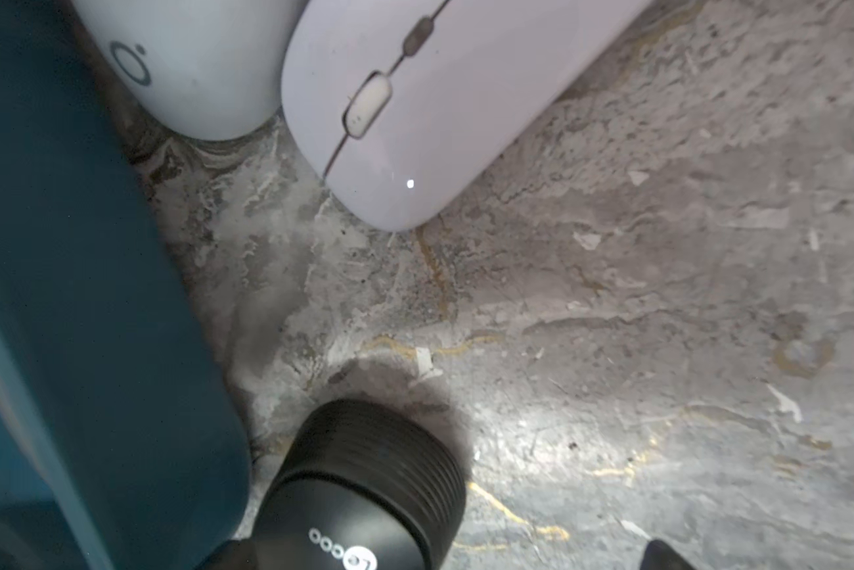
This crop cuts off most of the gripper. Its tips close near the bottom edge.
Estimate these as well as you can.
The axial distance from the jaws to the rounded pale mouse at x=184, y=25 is 59 millimetres.
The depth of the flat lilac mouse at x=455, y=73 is 100 millimetres.
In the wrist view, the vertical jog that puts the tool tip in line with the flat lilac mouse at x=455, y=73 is 88 millimetres up.
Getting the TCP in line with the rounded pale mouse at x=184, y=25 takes 64 millimetres to the left and 98 millimetres up.
